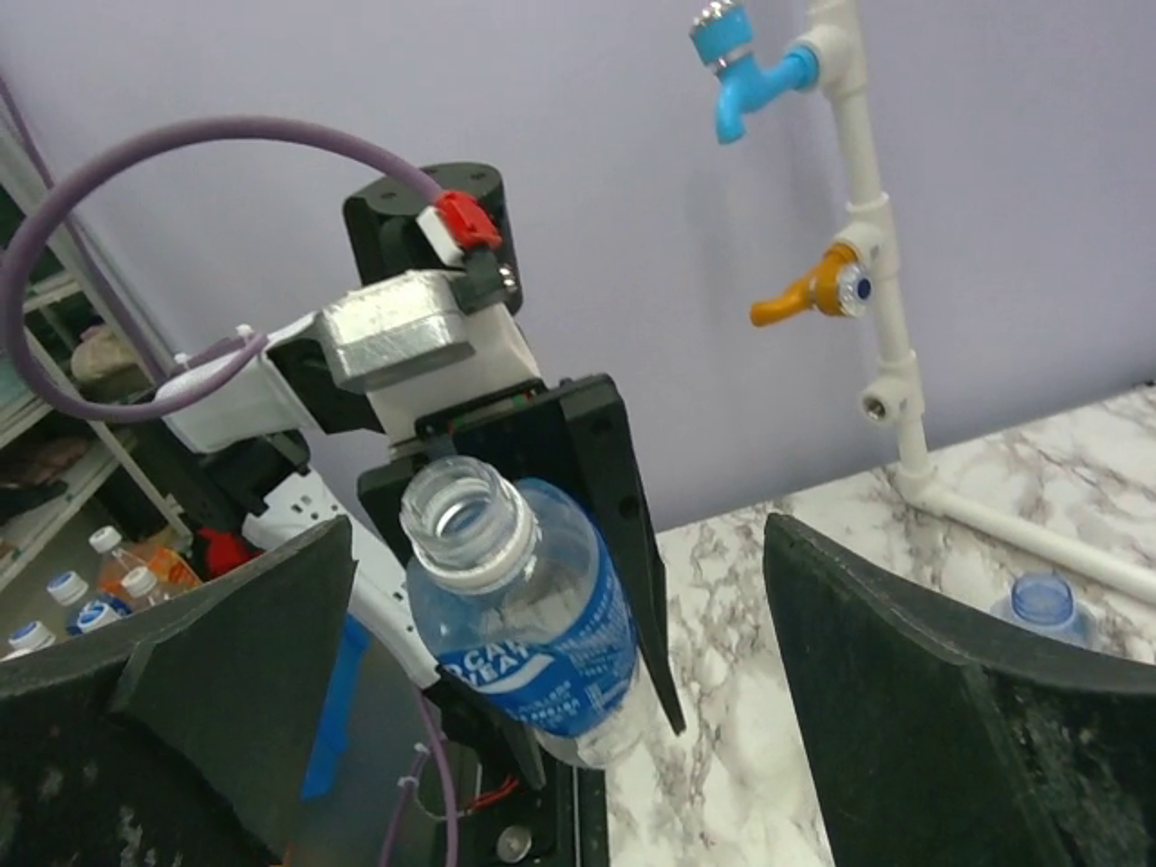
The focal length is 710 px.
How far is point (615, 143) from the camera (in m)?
0.65
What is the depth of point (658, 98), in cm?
63.6
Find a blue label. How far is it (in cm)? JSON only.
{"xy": [564, 685], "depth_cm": 21.5}
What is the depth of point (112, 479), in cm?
254.5
